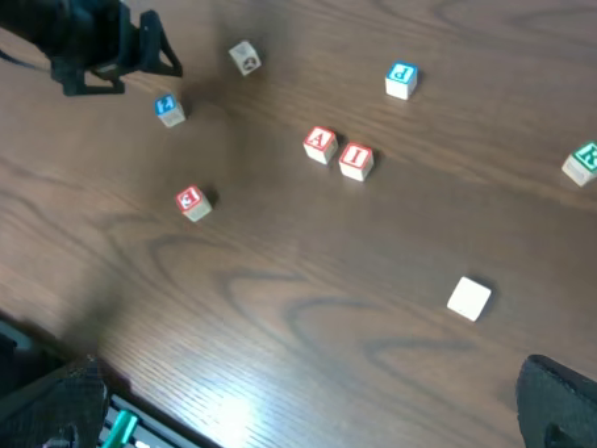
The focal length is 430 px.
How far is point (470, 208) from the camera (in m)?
0.482
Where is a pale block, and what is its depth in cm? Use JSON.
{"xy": [467, 302], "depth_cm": 41.9}
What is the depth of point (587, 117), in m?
0.489
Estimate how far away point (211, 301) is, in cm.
51.4
